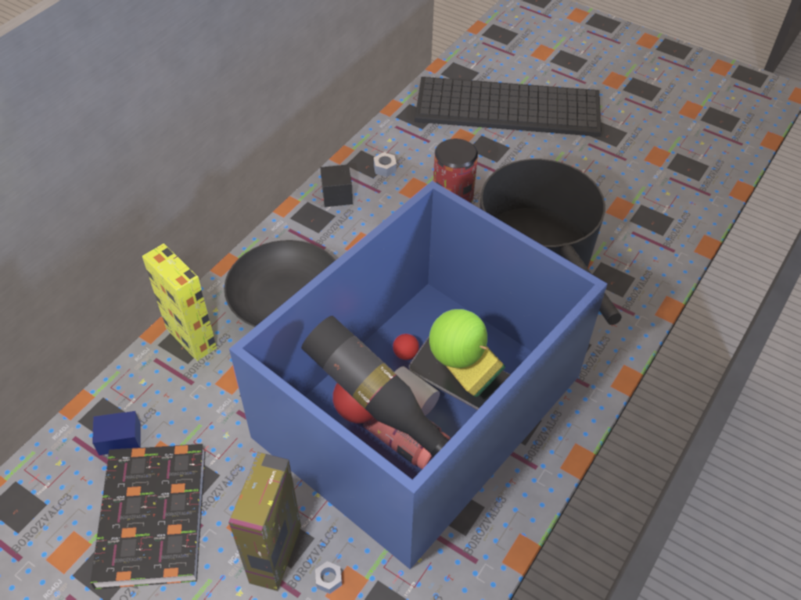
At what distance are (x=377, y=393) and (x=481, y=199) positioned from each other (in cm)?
44.6

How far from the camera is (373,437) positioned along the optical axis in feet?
4.129

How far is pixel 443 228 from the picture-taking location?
1315 mm

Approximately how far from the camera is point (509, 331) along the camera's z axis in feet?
4.474

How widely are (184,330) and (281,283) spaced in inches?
7.94

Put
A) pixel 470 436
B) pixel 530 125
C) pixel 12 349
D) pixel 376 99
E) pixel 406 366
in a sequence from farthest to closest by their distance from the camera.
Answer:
1. pixel 376 99
2. pixel 530 125
3. pixel 12 349
4. pixel 406 366
5. pixel 470 436

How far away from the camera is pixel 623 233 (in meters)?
1.518

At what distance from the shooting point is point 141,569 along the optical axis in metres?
1.113

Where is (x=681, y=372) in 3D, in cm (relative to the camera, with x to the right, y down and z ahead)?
(78.6, 20.2, 244.4)

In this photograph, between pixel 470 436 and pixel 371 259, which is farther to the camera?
pixel 371 259

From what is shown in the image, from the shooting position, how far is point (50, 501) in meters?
1.195

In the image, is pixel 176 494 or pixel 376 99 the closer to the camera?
pixel 176 494

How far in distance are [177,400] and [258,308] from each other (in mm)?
200

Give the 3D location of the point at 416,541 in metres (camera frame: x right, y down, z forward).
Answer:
(0.020, 0.302, 1.089)

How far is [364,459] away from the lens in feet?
3.300

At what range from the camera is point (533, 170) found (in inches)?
58.40

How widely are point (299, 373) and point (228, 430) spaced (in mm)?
137
